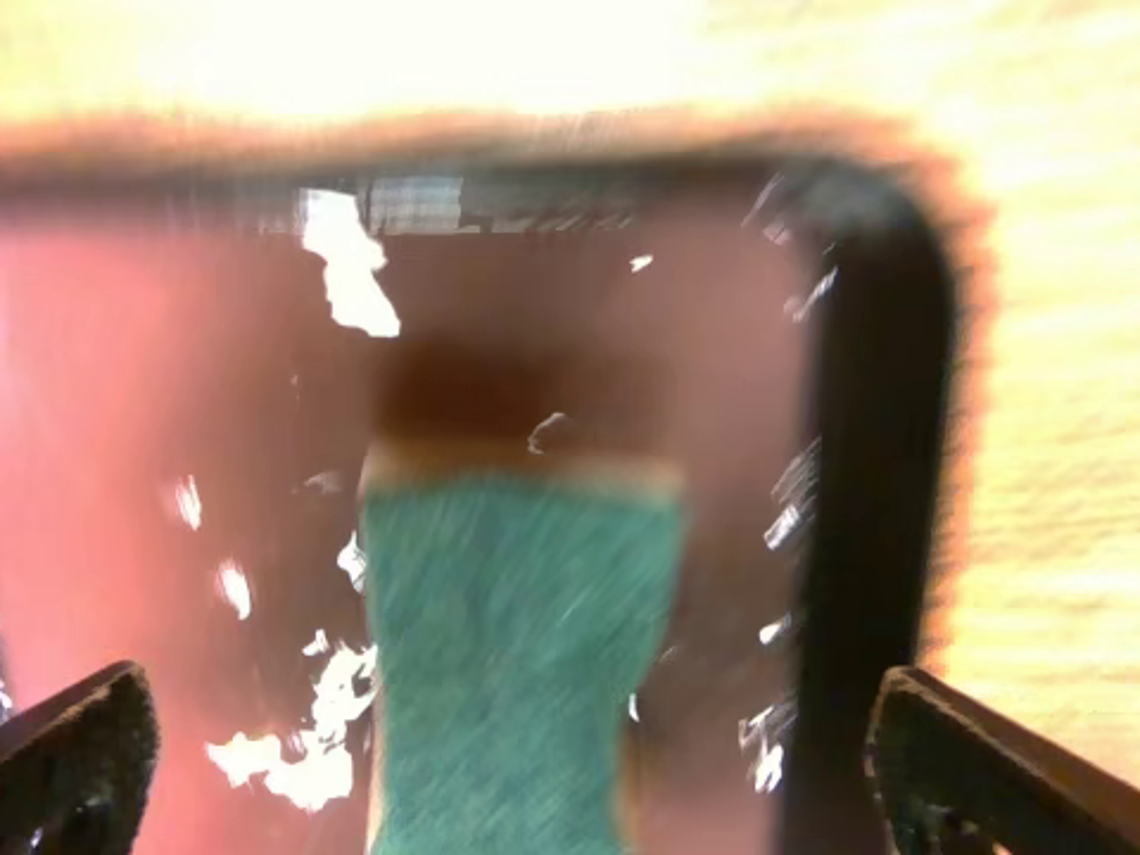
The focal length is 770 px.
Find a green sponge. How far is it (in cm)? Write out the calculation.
Location: (521, 592)
Edge pixels: (381, 662), (649, 662)
Size in pixels = 649 - 381 = 268 px
True size ≈ 5.6 cm
Depth = focal length × true size / size in pixels = 770 × 5.6 / 268 = 16.1 cm
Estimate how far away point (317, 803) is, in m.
0.172
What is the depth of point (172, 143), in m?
0.133
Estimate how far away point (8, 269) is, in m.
0.137
